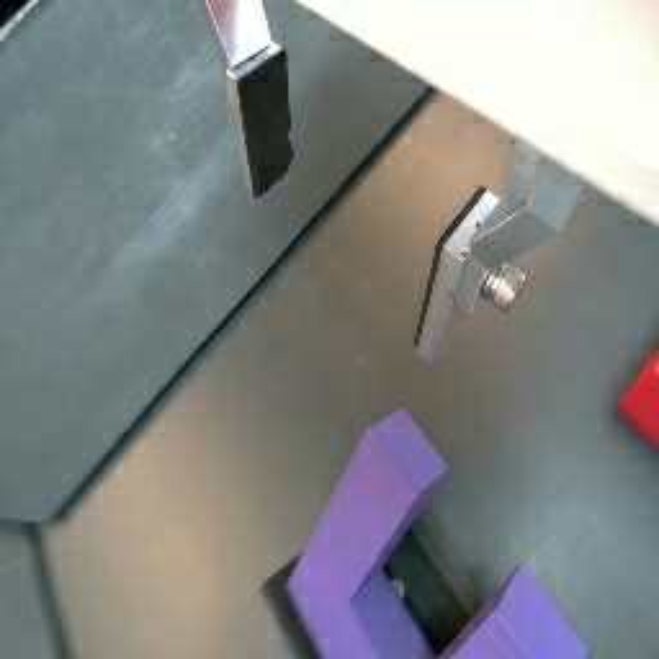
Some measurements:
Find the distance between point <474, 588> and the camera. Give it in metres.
The depth is 0.229 metres.
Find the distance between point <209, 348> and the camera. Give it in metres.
The depth is 0.327 metres.
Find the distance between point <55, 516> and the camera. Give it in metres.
The depth is 0.318 metres.
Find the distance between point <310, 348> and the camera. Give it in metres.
The depth is 0.303 metres.
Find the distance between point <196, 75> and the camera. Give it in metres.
The depth is 0.298 metres.
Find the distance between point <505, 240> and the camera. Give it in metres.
The depth is 0.102 metres.
